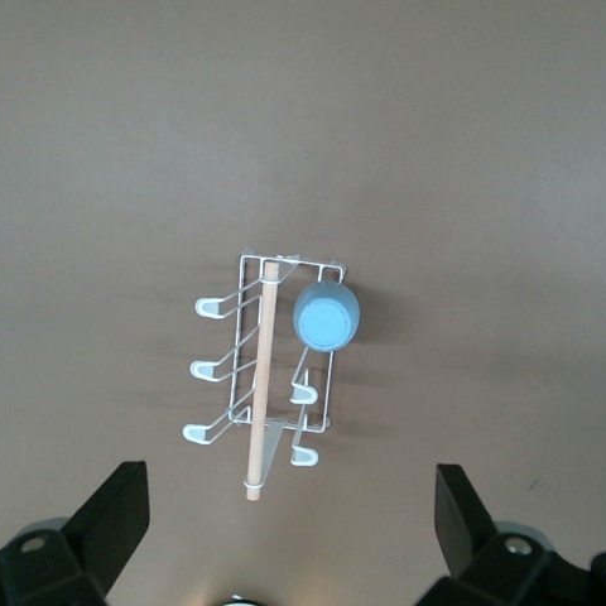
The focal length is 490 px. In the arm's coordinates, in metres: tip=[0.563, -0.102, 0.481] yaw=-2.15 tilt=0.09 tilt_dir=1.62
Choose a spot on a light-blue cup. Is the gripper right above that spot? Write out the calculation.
Light-blue cup: pixel (327, 308)
Where the gripper would land: (336, 324)
Error right in the image ≈ -0.009 m
Error up in the image ≈ 0.016 m
Image right, in the arm's axes = (cos(yaw), sin(yaw)) = (cos(-2.15), sin(-2.15)) = (-0.547, -0.837)
Image up, in the arm's axes = (-sin(yaw), cos(yaw)) = (0.837, -0.547)
Move = error right * image right + error up * image up = -0.009 * (-0.547, -0.837) + 0.016 * (0.837, -0.547) = (0.018, -0.001) m
Target = tip + move = (0.563, -0.102) + (0.018, -0.001) = (0.581, -0.103) m
Distance to move = sqrt(0.018^2 + (-0.001)^2) = 0.018 m
Lined up (within 0.02 m)? 0.018 < 0.02, so yes
